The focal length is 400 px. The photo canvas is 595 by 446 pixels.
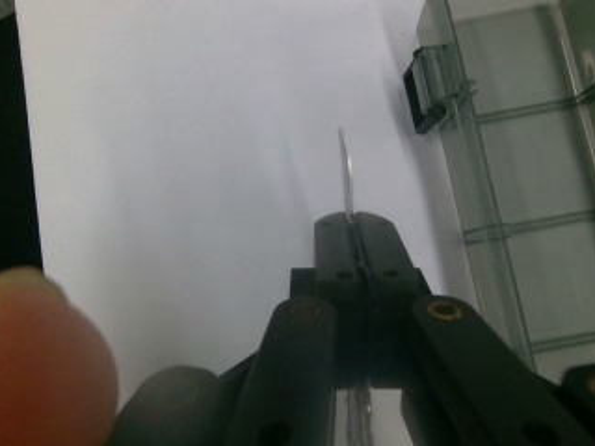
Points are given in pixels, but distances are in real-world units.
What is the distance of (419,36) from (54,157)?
171mm

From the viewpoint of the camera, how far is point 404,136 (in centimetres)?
17.1

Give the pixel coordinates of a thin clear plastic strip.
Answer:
(346,171)

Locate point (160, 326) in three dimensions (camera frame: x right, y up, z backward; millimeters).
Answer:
(-59, -45, -177)

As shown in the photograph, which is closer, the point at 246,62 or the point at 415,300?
the point at 415,300

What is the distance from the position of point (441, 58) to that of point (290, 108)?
2.65 inches

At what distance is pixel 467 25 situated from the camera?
17.2cm

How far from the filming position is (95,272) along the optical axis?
0.597 ft

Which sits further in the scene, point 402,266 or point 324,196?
point 324,196

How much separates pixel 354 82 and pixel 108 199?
0.121 m

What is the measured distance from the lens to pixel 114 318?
179 mm

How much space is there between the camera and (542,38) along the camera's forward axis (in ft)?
0.550

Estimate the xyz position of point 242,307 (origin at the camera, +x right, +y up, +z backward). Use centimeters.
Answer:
(-2.3, -3.6, -17.3)

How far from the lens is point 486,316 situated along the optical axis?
6.05 inches

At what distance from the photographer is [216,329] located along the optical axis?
17.4cm

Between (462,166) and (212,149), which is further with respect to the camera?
(212,149)

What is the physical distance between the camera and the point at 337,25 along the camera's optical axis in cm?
17.9

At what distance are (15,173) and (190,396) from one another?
0.291m
